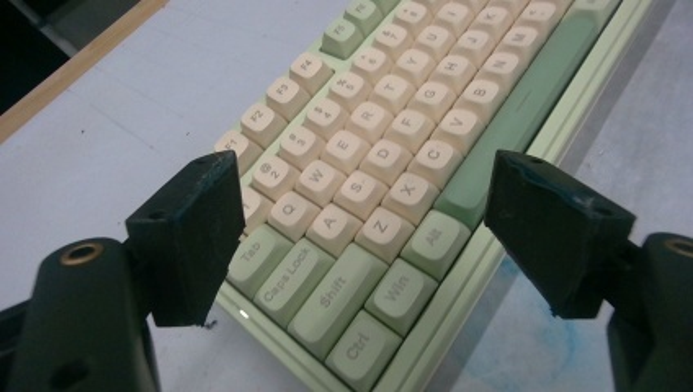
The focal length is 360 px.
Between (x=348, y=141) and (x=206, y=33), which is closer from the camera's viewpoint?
(x=348, y=141)

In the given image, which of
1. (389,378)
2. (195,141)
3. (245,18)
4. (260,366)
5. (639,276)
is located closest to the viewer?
(639,276)

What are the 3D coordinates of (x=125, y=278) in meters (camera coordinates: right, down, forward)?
(-0.040, 0.015, 0.064)

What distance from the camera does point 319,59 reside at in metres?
0.183

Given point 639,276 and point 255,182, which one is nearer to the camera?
point 639,276

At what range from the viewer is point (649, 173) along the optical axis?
147 mm

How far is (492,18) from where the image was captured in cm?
17.4

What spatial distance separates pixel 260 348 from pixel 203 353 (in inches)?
1.13

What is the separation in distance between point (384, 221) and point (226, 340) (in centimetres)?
9.3

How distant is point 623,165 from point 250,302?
16.8 centimetres

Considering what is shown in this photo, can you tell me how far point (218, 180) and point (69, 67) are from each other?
409 mm

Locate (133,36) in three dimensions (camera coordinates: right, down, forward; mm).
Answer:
(-202, -151, 333)

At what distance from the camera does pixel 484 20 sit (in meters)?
0.175

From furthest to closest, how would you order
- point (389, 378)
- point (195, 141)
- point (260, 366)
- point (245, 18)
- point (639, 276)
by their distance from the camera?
point (245, 18), point (195, 141), point (260, 366), point (389, 378), point (639, 276)

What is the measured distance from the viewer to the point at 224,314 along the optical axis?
0.168 metres

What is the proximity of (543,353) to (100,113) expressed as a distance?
0.335 m

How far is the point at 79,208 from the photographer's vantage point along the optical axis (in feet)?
0.764

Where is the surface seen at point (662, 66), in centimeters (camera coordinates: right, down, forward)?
(15.4, -6.3, 17.1)

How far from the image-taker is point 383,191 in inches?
5.78

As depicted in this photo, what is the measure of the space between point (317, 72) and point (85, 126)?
216 millimetres

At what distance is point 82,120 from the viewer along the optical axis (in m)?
0.286

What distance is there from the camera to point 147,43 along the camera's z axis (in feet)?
1.051

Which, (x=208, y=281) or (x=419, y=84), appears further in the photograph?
(x=419, y=84)
